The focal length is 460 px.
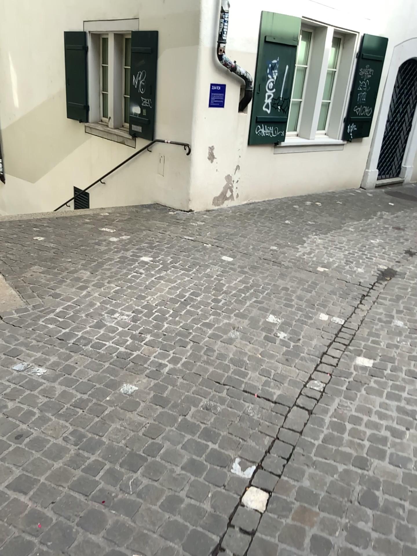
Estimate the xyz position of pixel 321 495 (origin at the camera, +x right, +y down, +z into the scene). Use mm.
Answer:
(472, 927, 1911)

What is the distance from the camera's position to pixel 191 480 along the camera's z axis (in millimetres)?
1923

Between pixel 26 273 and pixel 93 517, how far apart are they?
8.43 feet

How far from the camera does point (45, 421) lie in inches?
85.2

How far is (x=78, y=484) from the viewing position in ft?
6.03

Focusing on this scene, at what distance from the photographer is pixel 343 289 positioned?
4199 millimetres

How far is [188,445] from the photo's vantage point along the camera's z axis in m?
2.12

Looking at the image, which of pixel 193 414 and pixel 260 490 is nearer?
pixel 260 490

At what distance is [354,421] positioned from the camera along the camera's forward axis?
7.87 ft

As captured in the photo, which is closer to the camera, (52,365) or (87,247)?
(52,365)

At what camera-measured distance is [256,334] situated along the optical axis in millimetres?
3244

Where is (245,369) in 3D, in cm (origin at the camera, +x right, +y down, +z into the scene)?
(23, 59, 281)

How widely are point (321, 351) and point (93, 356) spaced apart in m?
1.49

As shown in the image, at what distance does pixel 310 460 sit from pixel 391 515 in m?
0.39

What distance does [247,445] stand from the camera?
2.17 meters

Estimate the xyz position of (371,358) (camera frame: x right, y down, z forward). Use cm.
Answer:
(108, 57, 304)

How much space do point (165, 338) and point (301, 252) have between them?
2404 millimetres

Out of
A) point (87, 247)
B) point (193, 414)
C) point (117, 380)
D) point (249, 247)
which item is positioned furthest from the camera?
point (249, 247)

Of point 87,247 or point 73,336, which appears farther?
point 87,247

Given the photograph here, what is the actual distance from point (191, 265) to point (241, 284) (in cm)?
55

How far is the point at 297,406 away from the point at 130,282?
1.86m

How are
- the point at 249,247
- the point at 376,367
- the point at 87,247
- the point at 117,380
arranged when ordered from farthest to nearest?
1. the point at 249,247
2. the point at 87,247
3. the point at 376,367
4. the point at 117,380

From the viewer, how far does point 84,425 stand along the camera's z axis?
2.17 meters
